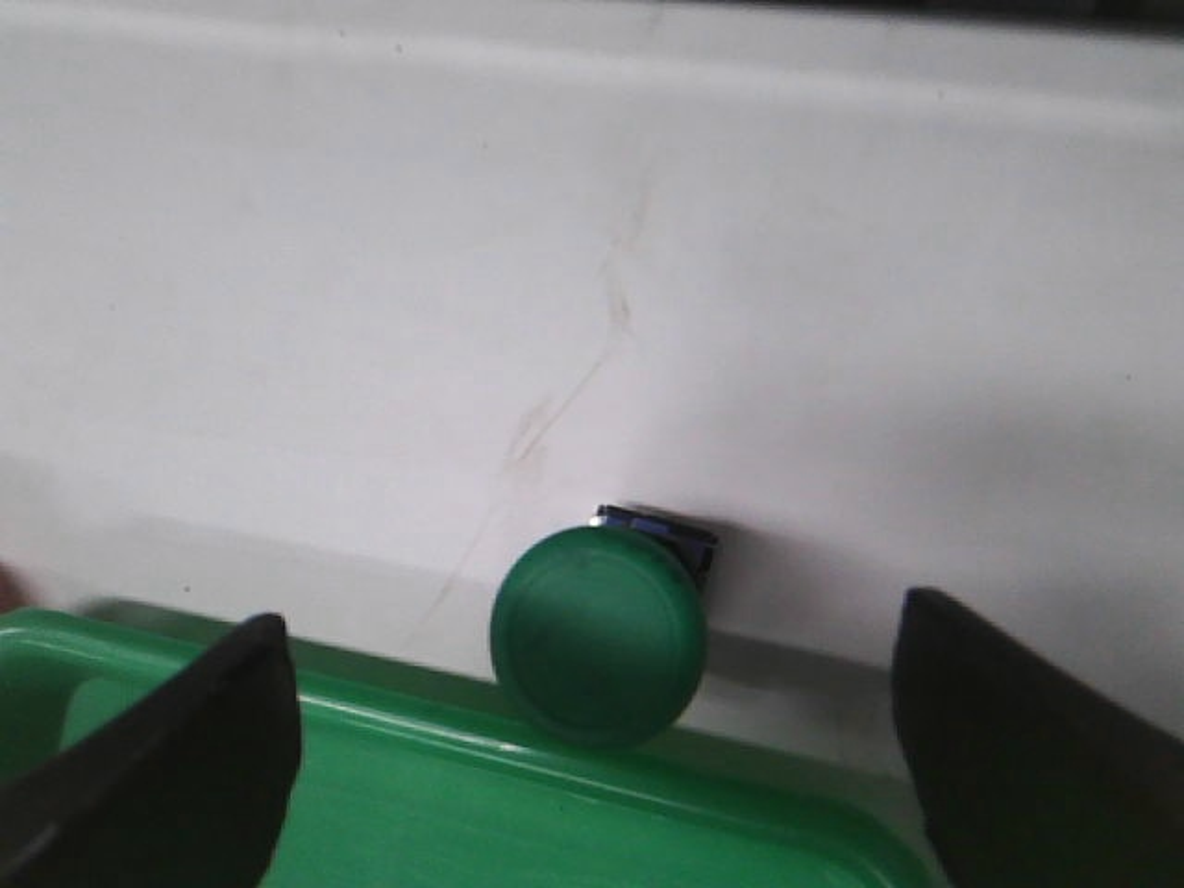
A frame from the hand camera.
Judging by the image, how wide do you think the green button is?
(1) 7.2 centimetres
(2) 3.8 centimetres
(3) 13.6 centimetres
(2) 3.8 centimetres
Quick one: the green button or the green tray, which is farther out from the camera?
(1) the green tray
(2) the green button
(1) the green tray
